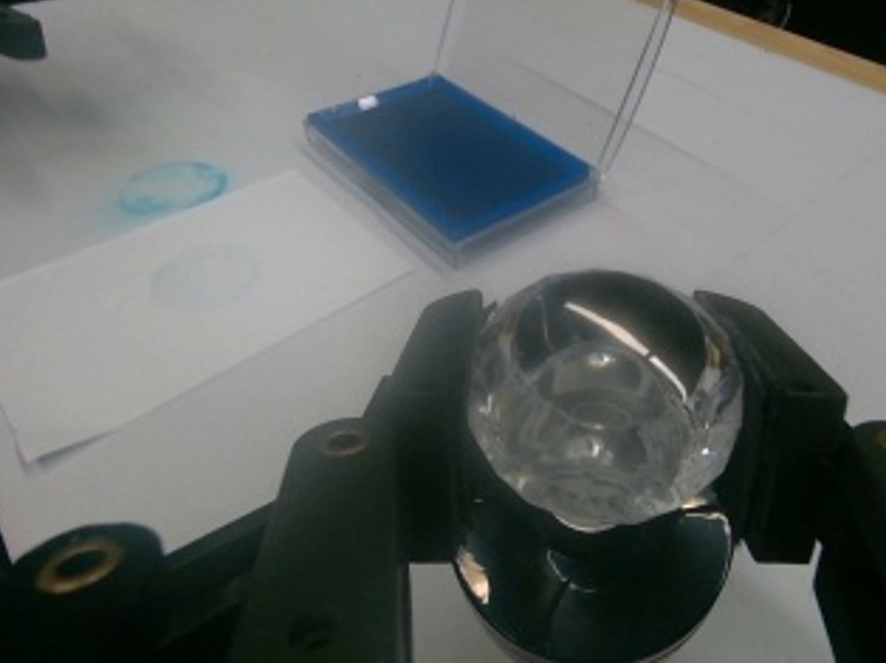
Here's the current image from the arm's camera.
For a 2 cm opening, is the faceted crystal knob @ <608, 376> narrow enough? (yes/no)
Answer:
No
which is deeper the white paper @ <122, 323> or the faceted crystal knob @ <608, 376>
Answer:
I think the white paper.
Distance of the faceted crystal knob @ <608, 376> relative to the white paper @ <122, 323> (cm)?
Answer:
Roughly 22.9 cm.
